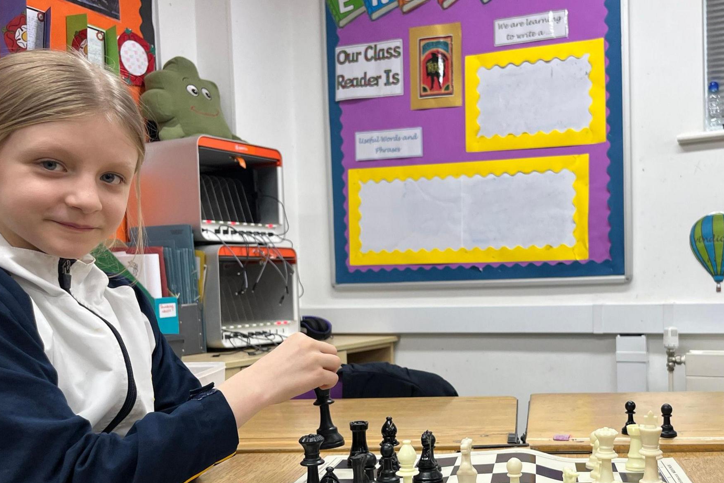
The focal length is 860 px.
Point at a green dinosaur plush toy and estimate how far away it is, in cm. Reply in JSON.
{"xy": [184, 102], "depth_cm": 216.5}
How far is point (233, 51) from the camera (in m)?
2.348
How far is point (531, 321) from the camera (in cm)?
238.4
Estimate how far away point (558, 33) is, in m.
2.315
